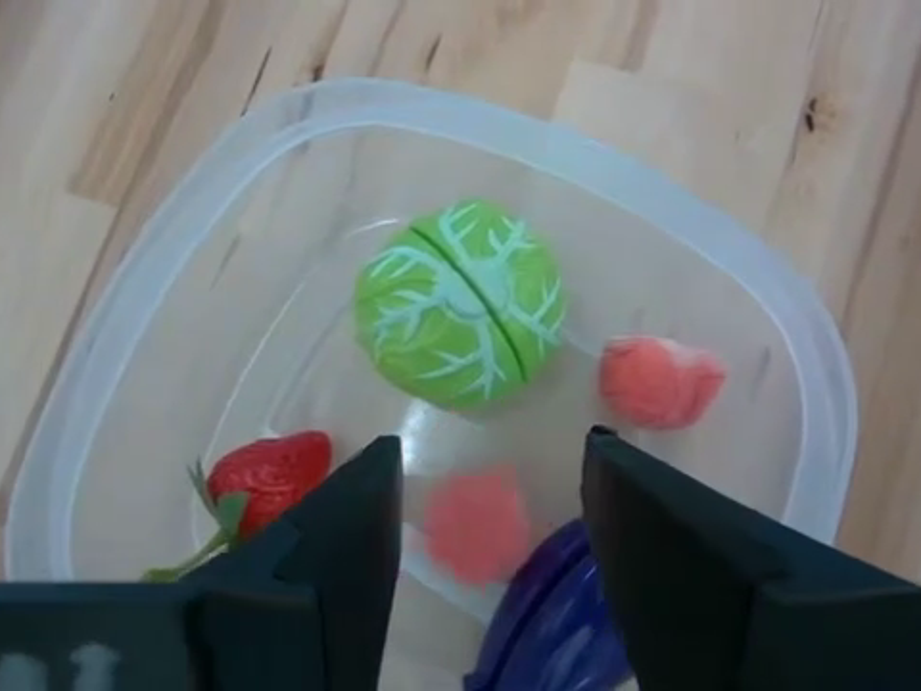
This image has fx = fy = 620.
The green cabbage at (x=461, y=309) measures 4.8 centimeters across.
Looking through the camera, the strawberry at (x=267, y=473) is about 15.6 centimeters away.
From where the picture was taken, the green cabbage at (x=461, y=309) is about 13.8 centimeters away.
